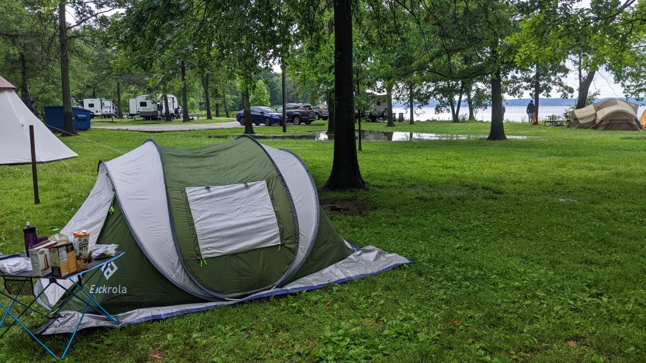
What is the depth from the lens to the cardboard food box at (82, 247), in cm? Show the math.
Opposite edges: (80, 230), (82, 270)
Physical size across the view ≈ 32.2 cm
Size in the image = √((82 − 80)² + (270 − 230)²) = 40 px
Focal length ≈ 450 px
Depth = focal length × physical size ÷ size in the image = 450 × 32.2 ÷ 40 = 362.3 cm
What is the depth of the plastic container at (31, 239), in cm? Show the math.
Opposite edges: (25, 225), (29, 256)
Physical size across the view ≈ 24.5 cm
Size in the image = √((29 − 25)² + (256 − 225)²) = 31 px
Depth = focal length × physical size ÷ size in the image = 450 × 24.5 ÷ 31 = 355.6 cm
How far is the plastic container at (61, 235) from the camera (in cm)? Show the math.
Opposite edges: (52, 231), (70, 240)
Physical size across the view ≈ 15.9 cm
Size in the image = √((70 − 52)² + (240 − 231)²) = 20 px
Depth = focal length × physical size ÷ size in the image = 450 × 15.9 ÷ 20 = 357.8 cm
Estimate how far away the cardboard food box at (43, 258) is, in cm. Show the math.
Opposite edges: (44, 241), (44, 276)
Physical size across the view ≈ 25.8 cm
Size in the image = 276 − 241 = 35 px
Depth = focal length × physical size ÷ size in the image = 450 × 25.8 ÷ 35 = 331.7 cm
